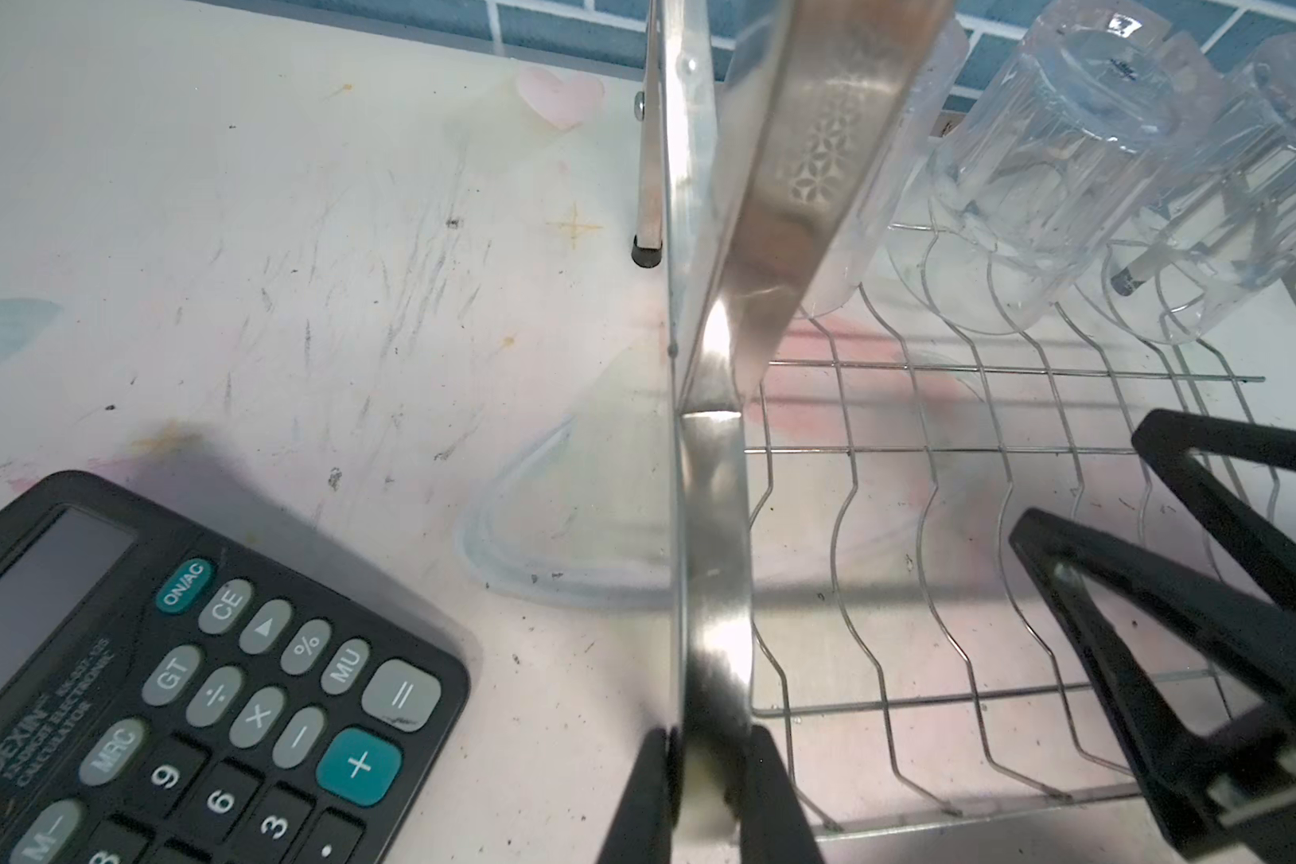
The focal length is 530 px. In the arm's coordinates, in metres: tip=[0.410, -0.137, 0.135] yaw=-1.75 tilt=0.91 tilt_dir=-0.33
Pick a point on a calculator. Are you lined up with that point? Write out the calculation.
Calculator: at (201, 719)
Going straight down, the gripper lands at: (699, 752)
Error right in the picture: about -0.137 m
Error up in the picture: about 0.004 m
Picture right, in the arm's axes = (cos(yaw), sin(yaw)) = (cos(-1.75), sin(-1.75)) = (-0.178, -0.984)
Picture up, in the arm's axes = (-sin(yaw), cos(yaw)) = (0.984, -0.178)
Move = error right * picture right + error up * picture up = -0.137 * (-0.178, -0.984) + 0.004 * (0.984, -0.178) = (0.028, 0.134) m
New position = tip + move = (0.410, -0.137) + (0.028, 0.134) = (0.438, -0.003) m
Distance to move = sqrt(0.028^2 + 0.134^2) = 0.137 m
Lined up (within 0.02 m)? 0.137 >= 0.02, so no
